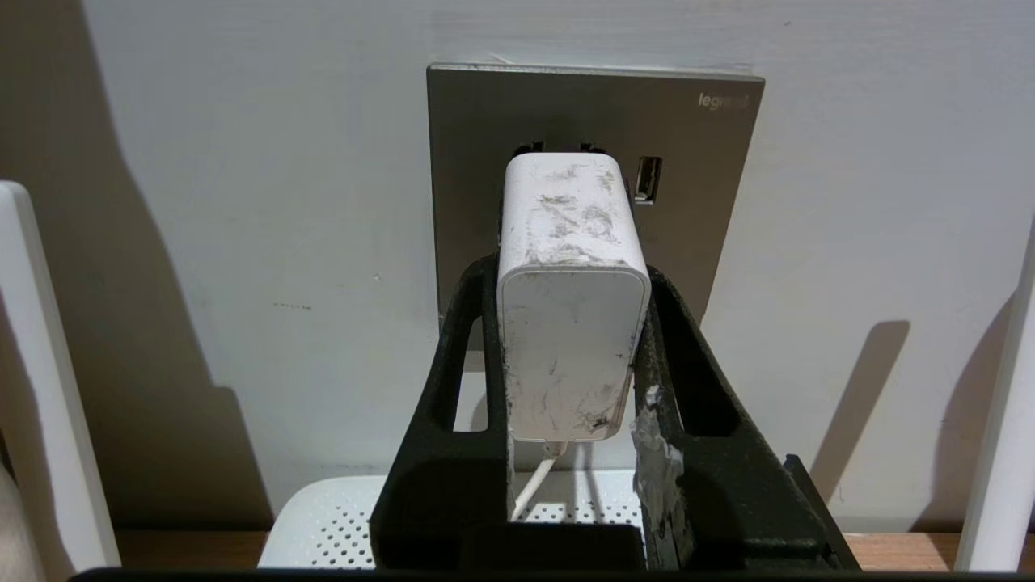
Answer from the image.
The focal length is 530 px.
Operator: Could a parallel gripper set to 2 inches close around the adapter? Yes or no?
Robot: Yes
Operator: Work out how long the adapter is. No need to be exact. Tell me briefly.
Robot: Tip to tip, the adapter measures about 3 inches.
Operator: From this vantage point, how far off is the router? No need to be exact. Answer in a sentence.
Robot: The router has a depth from the camera of 7 inches.
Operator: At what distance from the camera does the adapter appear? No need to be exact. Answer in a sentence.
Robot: The camera's distance to the adapter comes out to 4 inches.
